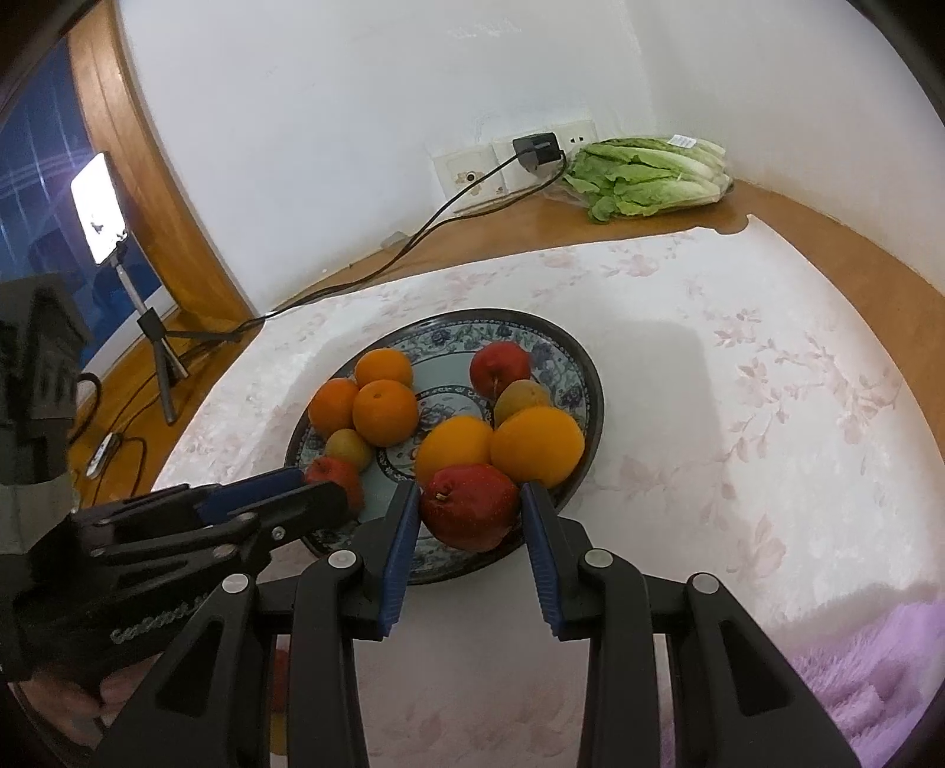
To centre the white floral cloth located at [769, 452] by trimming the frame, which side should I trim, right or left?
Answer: Left.
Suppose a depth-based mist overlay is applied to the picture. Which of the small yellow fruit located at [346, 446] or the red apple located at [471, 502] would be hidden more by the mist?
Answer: The small yellow fruit.
